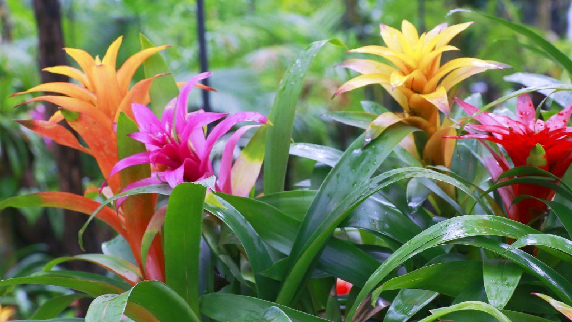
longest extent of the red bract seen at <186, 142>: 0.140 metres
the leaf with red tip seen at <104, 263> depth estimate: 0.713 metres
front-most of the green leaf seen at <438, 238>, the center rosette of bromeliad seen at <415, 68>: the green leaf
